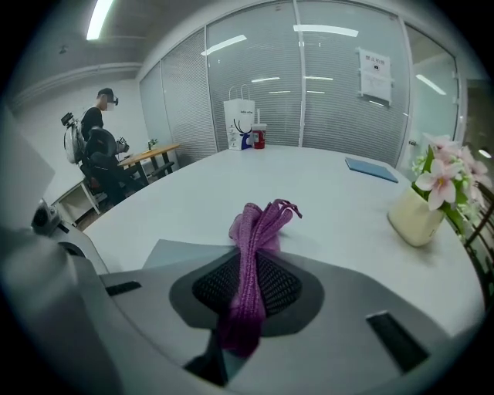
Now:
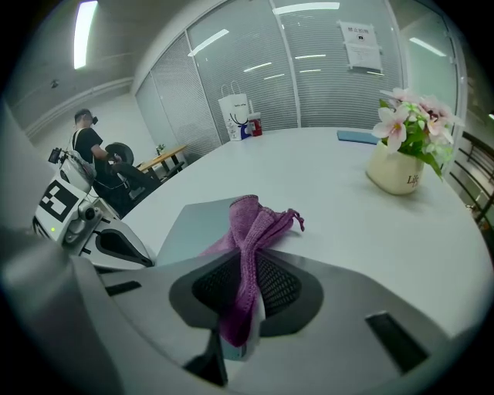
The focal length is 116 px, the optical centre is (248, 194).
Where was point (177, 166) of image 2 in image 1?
[166, 165]
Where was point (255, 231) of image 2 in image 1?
moved
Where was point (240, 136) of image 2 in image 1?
[240, 145]
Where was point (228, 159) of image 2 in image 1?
[226, 171]
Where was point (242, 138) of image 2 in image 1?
[242, 148]
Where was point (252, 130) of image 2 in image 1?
[254, 142]
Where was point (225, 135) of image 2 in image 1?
[223, 142]
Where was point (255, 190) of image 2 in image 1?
hidden
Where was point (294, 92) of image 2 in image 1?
[300, 110]
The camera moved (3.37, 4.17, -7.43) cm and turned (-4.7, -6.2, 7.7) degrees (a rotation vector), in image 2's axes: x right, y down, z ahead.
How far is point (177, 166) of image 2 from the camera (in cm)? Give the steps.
Match in image 1: (166, 165)
Lens distortion: too large to triangulate
Depth: about 112.1 cm
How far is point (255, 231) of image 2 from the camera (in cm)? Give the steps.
Match in image 1: it moved, so can't triangulate
Depth: about 10.9 cm
